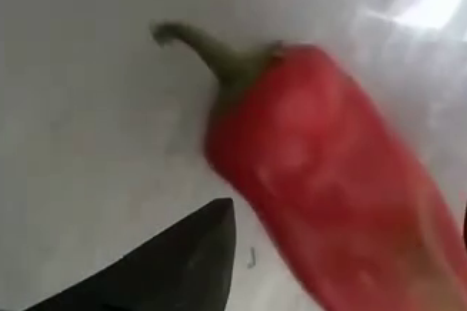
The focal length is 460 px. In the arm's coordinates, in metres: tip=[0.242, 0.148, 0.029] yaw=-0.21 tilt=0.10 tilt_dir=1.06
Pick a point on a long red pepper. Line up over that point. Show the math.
Long red pepper: pixel (336, 214)
Spot straight below the gripper: (344, 212)
Offset right in the image ≈ -0.002 m
Offset up in the image ≈ -0.001 m
Image right, in the arm's axes = (cos(yaw), sin(yaw)) = (cos(-0.21), sin(-0.21)) = (0.978, -0.208)
Image up, in the arm's axes = (-sin(yaw), cos(yaw)) = (0.208, 0.978)
Move = offset right × image right + offset up × image up = -0.002 × (0.978, -0.208) + (-0.001) × (0.208, 0.978) = (-0.002, -0.001) m
New position = tip + move = (0.242, 0.148) + (-0.002, -0.001) = (0.240, 0.147) m
Length of the move = √((-0.002)² + (-0.001)²) = 0.002 m
Lined up before the move (within 0.02 m)? 0.002 < 0.02, so yes
